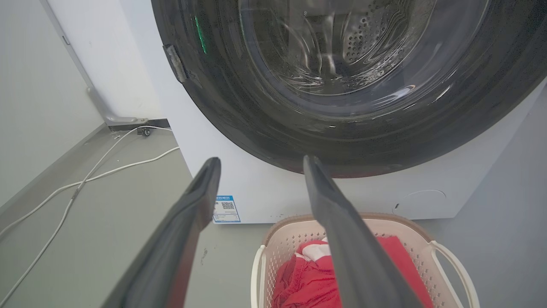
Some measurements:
**Question:** how far away is pixel (503,103) from the camera in this shot
Roughly is fine.
**Answer:** Looks like 267 millimetres.

**Question:** From this vantage point, how far off is the blue label @ (227,208)? Roughly is fine.
**Answer:** Somewhere near 507 millimetres.

**Question:** Which one's further back, the washing machine door @ (264,111) or the white washing machine @ (273,196)?
**Answer:** Looks like the white washing machine.

